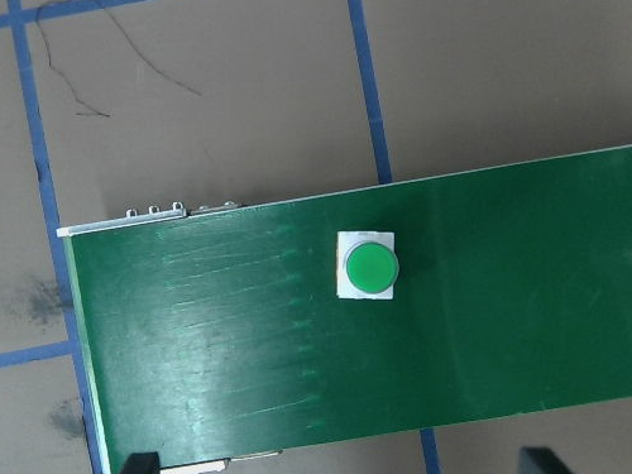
(1) From where the camera sits, does the spot at column 302, row 139 lie nearer than the spot at column 484, row 305? Write 1 for yes and 0 for no.
Solution: 0
(2) If you stretched a string from the spot at column 497, row 49 straight to the spot at column 168, row 115, how long would it be?
Solution: About 24.0 cm apart.
(3) Depth to the spot at column 188, row 237, please.
Solution: About 35.1 cm.
